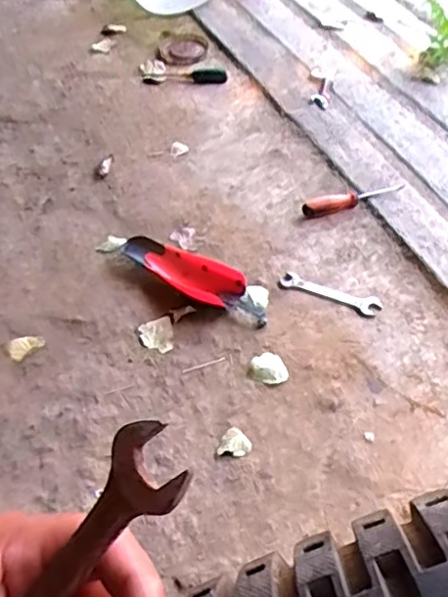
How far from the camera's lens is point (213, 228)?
118.5 cm

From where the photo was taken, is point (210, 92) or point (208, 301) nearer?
point (208, 301)

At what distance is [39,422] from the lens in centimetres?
90.8

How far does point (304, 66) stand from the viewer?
1.444 m

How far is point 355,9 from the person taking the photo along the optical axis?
5.261 feet

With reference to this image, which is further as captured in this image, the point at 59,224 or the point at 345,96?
the point at 345,96

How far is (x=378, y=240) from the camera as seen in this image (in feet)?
3.693

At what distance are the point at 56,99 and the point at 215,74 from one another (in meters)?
0.383

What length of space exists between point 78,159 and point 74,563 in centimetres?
121.3

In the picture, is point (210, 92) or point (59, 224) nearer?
point (59, 224)

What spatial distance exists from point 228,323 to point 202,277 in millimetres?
101

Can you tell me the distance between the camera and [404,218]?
1141 mm

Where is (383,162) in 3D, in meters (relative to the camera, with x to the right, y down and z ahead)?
(0.317, -0.268, 1.244)

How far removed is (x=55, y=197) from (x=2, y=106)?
38.7cm

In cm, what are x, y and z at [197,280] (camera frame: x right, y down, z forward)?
(-4.7, -3.0, 107.5)

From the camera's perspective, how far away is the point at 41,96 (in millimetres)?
1492

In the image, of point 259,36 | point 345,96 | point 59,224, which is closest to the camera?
point 59,224

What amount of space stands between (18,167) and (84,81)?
32.0 cm

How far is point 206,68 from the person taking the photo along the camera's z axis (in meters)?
1.502

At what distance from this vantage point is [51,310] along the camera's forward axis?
1051 mm

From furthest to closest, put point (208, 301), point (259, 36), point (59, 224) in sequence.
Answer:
point (259, 36) → point (59, 224) → point (208, 301)

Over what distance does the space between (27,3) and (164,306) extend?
1147 millimetres

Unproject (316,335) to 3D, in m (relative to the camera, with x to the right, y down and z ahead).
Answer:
(0.152, 0.062, 1.011)
